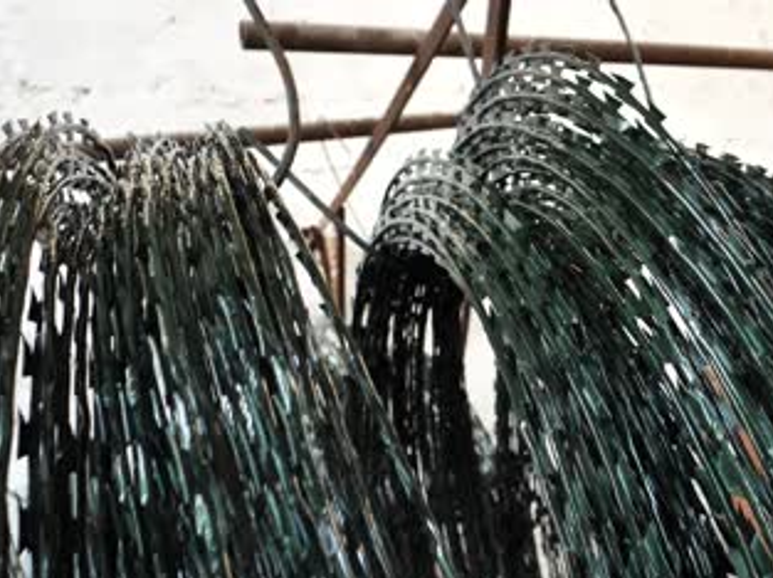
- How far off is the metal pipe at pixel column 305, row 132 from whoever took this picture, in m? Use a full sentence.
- The image puts the metal pipe at pixel column 305, row 132 at a depth of 2.012 meters.
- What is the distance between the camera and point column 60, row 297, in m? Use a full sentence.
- From the viewpoint of this photo, point column 60, row 297 is 1.129 meters away.
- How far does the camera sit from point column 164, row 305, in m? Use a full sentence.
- Measured from the camera, point column 164, row 305 is 1.086 meters away.
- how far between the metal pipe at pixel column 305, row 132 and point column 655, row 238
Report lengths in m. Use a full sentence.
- The direct distance between the metal pipe at pixel column 305, row 132 and point column 655, row 238 works out to 1.016 meters.
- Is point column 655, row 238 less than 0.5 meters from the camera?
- nope
